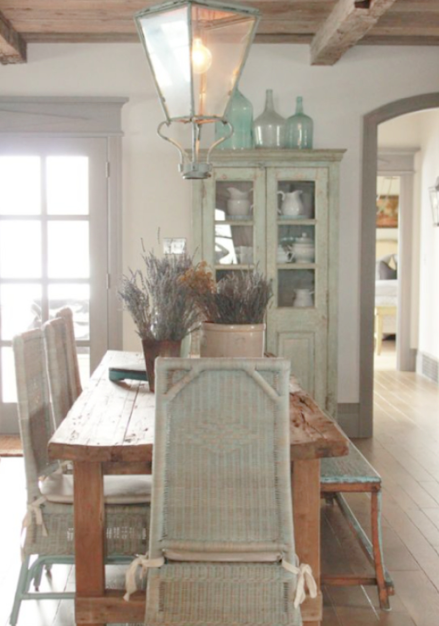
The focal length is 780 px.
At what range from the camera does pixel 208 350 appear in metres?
2.97

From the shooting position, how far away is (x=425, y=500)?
409 centimetres

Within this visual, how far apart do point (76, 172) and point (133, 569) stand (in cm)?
370

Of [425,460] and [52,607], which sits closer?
[52,607]

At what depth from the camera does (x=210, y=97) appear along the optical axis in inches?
106

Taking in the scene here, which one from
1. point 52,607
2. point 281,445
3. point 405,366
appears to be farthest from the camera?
point 405,366

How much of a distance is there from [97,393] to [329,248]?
249 centimetres

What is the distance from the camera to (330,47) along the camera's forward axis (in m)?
4.93

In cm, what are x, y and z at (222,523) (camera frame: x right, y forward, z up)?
(1, 208, -56)

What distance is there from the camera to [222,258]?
5070mm

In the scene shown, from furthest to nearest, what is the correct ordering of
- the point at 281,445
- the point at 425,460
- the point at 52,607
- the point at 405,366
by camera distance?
the point at 405,366
the point at 425,460
the point at 52,607
the point at 281,445

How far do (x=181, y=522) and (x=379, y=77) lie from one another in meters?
4.20

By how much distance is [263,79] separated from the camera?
17.7 ft

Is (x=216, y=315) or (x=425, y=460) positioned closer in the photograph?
(x=216, y=315)

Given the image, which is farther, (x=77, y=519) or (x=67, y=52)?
(x=67, y=52)

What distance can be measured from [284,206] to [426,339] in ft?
11.7

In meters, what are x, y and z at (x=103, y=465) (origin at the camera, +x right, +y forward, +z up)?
(-0.35, 2.35, -0.46)

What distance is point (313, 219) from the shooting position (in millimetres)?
5070

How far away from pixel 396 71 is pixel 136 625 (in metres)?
4.20

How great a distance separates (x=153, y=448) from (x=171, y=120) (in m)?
1.24

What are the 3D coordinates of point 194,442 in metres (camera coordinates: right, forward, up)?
(-0.07, 2.05, -0.34)

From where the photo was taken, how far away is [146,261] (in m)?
3.00

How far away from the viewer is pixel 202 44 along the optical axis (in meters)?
2.59
